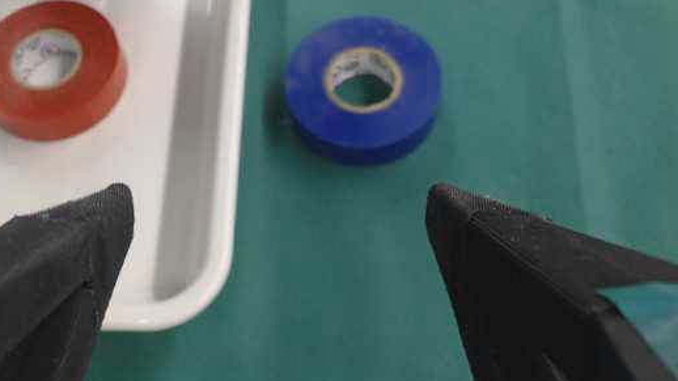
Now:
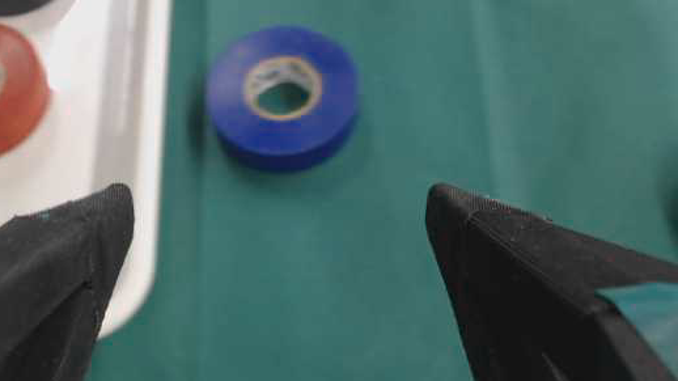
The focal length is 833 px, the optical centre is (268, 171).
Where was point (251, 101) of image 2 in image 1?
[331, 91]
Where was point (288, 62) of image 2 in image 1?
[369, 53]
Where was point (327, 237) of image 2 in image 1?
[405, 234]
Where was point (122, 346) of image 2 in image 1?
[194, 333]
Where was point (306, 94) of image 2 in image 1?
[387, 87]
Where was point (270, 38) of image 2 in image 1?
[351, 28]
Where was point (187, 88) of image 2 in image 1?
[265, 75]
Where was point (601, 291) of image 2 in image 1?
on the gripper
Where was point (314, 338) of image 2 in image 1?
[389, 336]
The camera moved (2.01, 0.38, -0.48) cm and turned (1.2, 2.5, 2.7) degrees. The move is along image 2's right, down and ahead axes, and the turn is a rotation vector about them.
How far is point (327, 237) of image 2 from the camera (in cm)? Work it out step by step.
In image 1: (405, 234)
Lens distortion: small
Corrected for the turn = (405, 234) rotated by (-1.2, -2.5, -2.7) degrees = (371, 245)
Parallax in x = 371 - 327 = 44 px
Pixels from centre = 371 - 268 = 103 px
Depth = (focal length × move right - pixels from centre × move ahead) / parallax = (833 × 2.01 - 103 × (-0.48)) / 44 = (1674.33 - (-49.44)) / 44 = 1723.77 / 44 = 39.2 cm
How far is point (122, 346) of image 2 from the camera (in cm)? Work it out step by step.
In image 1: (194, 333)
Lens distortion: small
Corrected for the turn = (194, 333) rotated by (-1.2, -2.5, -2.7) degrees = (165, 356)
Parallax in x = 165 - 122 = 43 px
Pixels from centre = 165 - 268 = -103 px
Depth = (focal length × move right - pixels from centre × move ahead) / parallax = (833 × 2.01 - (-103) × (-0.48)) / 43 = (1674.33 - 49.44) / 43 = 1624.89 / 43 = 37.8 cm
